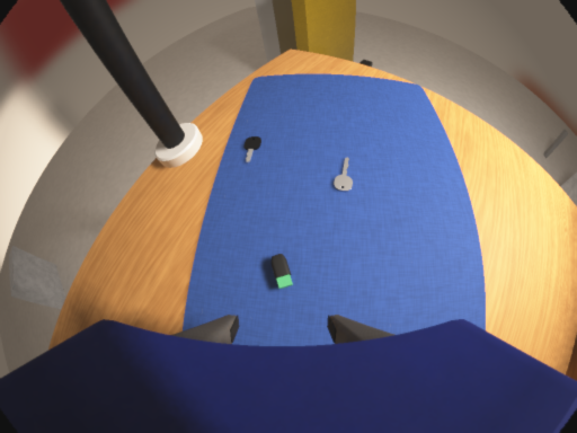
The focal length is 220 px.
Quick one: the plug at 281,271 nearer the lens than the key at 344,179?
yes
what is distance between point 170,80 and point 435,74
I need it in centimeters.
298.6
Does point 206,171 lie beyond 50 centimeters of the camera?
no
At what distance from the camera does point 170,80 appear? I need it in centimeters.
196.0
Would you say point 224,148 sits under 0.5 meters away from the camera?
yes
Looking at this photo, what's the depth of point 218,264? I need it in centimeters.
24.4
